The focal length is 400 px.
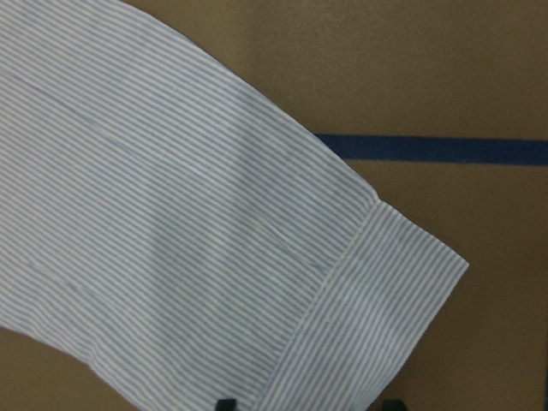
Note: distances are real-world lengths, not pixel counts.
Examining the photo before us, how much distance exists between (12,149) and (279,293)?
0.437ft

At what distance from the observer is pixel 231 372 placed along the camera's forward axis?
0.515ft

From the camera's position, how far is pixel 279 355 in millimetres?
155

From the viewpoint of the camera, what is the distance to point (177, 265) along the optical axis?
6.47 inches

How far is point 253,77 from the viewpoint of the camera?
165 mm

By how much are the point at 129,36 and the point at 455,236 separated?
0.16 meters

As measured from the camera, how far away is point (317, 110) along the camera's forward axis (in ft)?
0.53

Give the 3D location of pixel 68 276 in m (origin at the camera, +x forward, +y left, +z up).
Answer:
(0.170, 0.089, -0.031)

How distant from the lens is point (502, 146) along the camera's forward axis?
154mm

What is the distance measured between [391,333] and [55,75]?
0.18 metres

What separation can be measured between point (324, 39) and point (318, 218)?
0.240 ft

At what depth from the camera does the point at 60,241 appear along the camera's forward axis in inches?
6.77

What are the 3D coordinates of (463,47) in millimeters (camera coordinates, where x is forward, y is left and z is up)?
(156, -74, 62)

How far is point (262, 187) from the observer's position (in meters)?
0.16

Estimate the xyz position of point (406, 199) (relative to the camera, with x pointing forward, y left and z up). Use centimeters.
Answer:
(15.8, -5.2, 0.2)

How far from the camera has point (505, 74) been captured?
0.506 feet

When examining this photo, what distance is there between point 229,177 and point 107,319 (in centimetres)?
7.9

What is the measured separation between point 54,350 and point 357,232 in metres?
0.14
